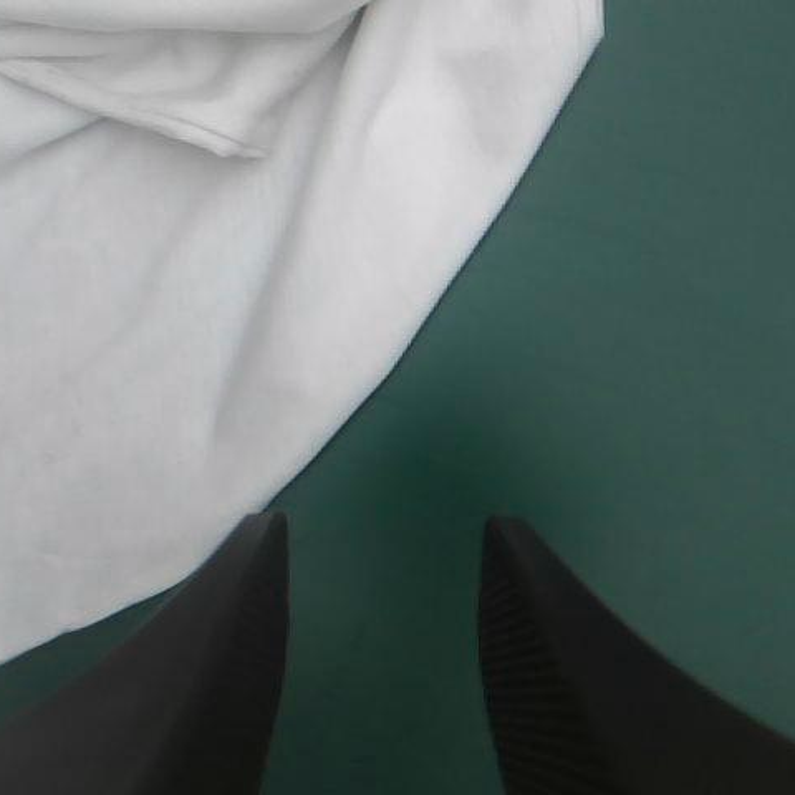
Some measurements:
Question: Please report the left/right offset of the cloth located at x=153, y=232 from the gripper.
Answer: 6.9 cm to the left

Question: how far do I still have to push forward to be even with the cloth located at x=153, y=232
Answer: ~14.3 cm

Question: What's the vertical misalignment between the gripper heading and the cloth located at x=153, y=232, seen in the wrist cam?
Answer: 2.1 cm up

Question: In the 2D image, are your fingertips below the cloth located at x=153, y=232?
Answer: yes

